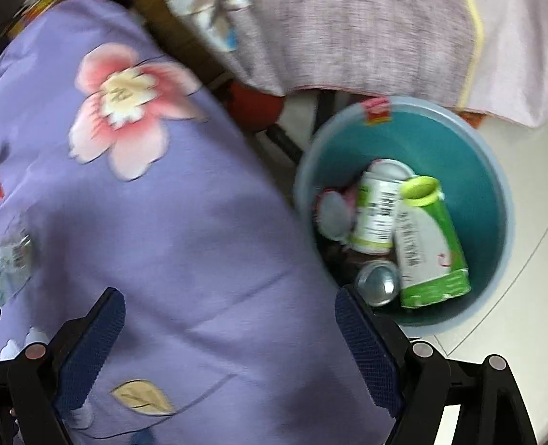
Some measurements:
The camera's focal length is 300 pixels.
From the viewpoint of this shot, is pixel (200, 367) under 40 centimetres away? yes
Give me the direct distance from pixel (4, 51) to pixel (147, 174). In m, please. 0.392 metres
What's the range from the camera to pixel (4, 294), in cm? 20.0 centimetres
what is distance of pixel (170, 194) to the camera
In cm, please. 20.7 centimetres
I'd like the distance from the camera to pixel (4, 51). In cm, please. 25.7 centimetres
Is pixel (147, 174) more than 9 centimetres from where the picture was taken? yes
